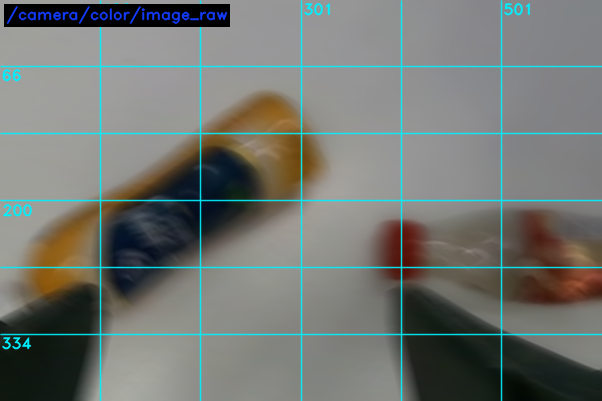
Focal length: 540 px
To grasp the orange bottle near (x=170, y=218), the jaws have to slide left.
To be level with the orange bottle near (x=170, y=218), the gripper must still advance 12.1 cm.
